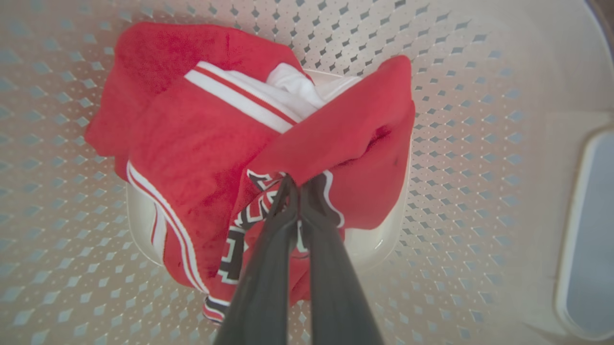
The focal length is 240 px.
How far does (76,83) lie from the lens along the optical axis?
12.8 centimetres

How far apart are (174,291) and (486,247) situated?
23.6 centimetres

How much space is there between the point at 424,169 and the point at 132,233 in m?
0.255

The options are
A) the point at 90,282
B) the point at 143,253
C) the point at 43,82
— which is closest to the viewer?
the point at 43,82

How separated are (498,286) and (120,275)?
0.258 metres

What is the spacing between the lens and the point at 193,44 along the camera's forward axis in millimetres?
153

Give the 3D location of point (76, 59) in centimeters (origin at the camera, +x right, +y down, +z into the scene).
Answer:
(-12.5, -5.9, 12.3)

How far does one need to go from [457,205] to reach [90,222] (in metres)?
0.266

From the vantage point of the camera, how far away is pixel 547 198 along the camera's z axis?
125mm

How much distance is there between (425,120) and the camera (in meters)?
0.206

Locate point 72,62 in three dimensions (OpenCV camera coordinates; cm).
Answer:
(-12.6, -5.7, 12.1)

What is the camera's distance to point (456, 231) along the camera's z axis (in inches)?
7.02

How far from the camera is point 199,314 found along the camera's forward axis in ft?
0.590

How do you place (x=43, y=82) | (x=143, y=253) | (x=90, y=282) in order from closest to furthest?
1. (x=43, y=82)
2. (x=90, y=282)
3. (x=143, y=253)

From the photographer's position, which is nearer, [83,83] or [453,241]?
[83,83]

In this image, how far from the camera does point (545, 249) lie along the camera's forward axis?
12.3cm

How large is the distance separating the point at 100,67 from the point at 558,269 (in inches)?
11.04

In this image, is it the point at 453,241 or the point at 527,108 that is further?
the point at 453,241

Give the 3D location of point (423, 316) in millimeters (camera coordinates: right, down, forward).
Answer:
(89, 114, 176)

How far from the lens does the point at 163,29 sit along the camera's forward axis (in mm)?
147

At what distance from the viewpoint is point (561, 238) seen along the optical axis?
116 mm

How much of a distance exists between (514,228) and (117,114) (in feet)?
0.839

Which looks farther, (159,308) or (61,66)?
(159,308)
